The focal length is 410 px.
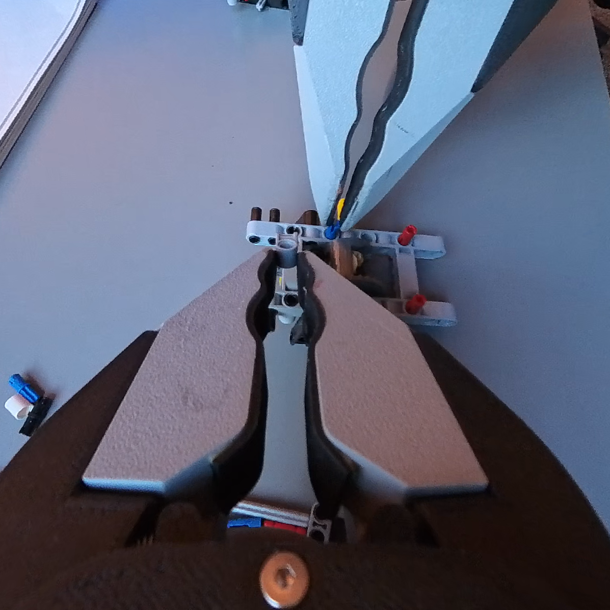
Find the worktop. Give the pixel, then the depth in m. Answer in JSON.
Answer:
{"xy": [138, 143], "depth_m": 0.227}

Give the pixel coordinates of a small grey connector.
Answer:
[287, 246]

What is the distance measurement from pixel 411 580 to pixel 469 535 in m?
0.01

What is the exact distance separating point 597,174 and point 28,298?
284mm

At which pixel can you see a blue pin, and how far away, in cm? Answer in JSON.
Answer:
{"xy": [330, 231], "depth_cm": 16.5}

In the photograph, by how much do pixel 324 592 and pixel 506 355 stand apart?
14.8 centimetres

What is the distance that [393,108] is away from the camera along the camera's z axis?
13.7cm

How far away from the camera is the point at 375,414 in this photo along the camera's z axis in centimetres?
7.7

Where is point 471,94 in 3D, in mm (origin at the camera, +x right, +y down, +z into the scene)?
(54, -69, 135)

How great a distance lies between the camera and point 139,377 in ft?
0.27

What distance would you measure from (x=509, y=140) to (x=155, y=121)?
19.7 cm

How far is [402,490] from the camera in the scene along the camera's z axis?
0.213ft

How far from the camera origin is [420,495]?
0.213ft

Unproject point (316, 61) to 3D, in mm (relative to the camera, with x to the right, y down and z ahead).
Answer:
(4, -78, 130)

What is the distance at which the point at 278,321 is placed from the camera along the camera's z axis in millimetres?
181

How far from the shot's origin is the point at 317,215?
0.18 m

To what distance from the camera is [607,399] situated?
0.541 ft
